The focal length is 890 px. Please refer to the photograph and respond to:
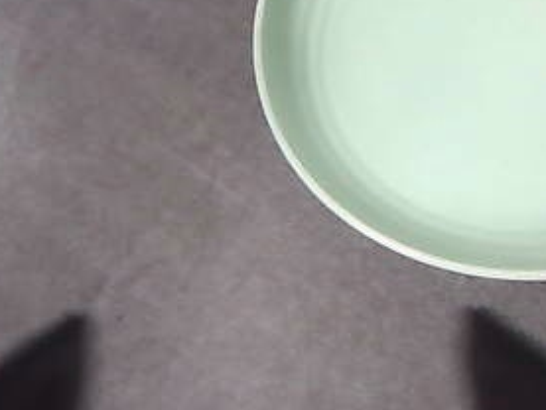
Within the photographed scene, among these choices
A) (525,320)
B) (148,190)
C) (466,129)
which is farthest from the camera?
(148,190)

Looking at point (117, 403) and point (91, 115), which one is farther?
point (91, 115)

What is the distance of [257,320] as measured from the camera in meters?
0.34

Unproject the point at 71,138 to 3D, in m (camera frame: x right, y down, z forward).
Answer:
(-0.087, -0.029, 0.384)

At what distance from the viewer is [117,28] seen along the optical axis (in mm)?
395

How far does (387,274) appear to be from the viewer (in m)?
0.33

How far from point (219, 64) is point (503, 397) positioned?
0.29 meters

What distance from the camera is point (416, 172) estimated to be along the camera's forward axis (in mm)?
332

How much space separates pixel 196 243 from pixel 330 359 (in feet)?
0.23

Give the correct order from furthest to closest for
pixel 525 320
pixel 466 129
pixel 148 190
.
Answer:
1. pixel 148 190
2. pixel 466 129
3. pixel 525 320

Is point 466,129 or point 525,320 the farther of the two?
point 466,129

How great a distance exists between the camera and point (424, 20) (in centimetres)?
35.0

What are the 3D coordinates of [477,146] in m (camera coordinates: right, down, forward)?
(0.076, -0.022, 0.330)

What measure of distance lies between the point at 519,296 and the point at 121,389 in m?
0.15

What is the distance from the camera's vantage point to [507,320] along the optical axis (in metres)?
0.31

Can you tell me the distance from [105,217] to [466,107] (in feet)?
0.50

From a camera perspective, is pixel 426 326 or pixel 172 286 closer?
pixel 426 326

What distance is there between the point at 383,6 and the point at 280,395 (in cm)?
15.7

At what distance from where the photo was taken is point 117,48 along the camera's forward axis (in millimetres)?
391

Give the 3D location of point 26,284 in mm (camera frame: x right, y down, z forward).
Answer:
(-101, 32, 368)

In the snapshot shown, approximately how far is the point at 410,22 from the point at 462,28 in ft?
0.07

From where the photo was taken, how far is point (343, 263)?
33.5 centimetres

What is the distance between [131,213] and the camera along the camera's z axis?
36.5cm
